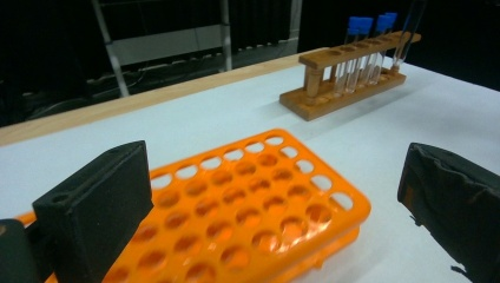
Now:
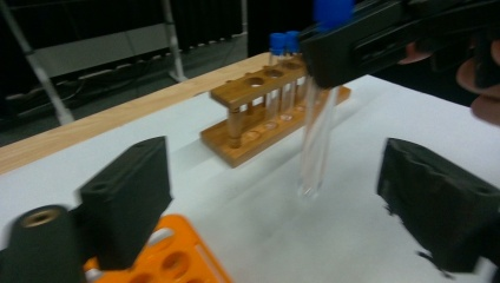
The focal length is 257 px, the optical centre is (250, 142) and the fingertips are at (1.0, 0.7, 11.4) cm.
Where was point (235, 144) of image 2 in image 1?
[310, 103]
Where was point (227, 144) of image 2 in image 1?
[303, 103]
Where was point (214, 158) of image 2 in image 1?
[291, 114]
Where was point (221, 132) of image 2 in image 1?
[297, 95]
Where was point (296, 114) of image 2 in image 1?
[358, 89]
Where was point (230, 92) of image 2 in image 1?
[316, 58]
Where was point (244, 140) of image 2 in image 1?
[317, 102]
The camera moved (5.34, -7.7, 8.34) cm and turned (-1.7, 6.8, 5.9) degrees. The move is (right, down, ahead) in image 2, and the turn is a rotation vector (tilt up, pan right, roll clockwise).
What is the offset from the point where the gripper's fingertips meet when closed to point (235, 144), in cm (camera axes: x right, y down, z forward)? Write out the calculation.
In image 1: (310, 103)
Lens distortion: small
With the camera's turn undone = (310, 103) rotated by (1.7, -6.8, -5.9) degrees = (274, 92)
Disparity in y = 92 − 144 = -52 px
Pixels from centre = 92 − 142 = -50 px
Depth = (focal length × move down − pixels from centre × move ahead) ÷ disparity = (257 × (-7.7) − (-50) × 8.34) ÷ (-52) = (-1978.9 − (-417)) ÷ (-52) = -1561.9 ÷ (-52) = 30.0 cm
Right of the camera = (x − centre x) × depth ÷ focal length = (235 − 250) × 30.0 ÷ 257 = -1.8 cm
Down from the camera = (y − centre y) × depth ÷ focal length = (144 − 142) × 30.0 ÷ 257 = 0.2 cm
Offset = (right, down, depth) − fingertips = (-1.8, 0.2, 30.0) − (1.0, 0.7, 11.4) = (-2.8, -0.5, 18.6) cm
Between the fingers? no
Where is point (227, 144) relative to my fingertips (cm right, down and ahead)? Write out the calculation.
In image 1: (303, 103)
Lens distortion: small
With the camera's turn undone = (303, 103) rotated by (1.7, -6.8, -5.9) degrees = (267, 92)
Disparity in y = 92 − 144 = -52 px
Pixels from centre = 92 − 142 = -50 px
Depth = (focal length × move down − pixels from centre × move ahead) ÷ disparity = (257 × (-7.7) − (-50) × 8.34) ÷ (-52) = (-1978.9 − (-417)) ÷ (-52) = -1561.9 ÷ (-52) = 30.0 cm
Right of the camera = (x − centre x) × depth ÷ focal length = (227 − 250) × 30.0 ÷ 257 = -2.7 cm
Down from the camera = (y − centre y) × depth ÷ focal length = (144 − 142) × 30.0 ÷ 257 = 0.2 cm
Offset = (right, down, depth) − fingertips = (-2.7, 0.2, 30.0) − (1.0, 0.7, 11.4) = (-3.7, -0.5, 18.6) cm
Between the fingers? no
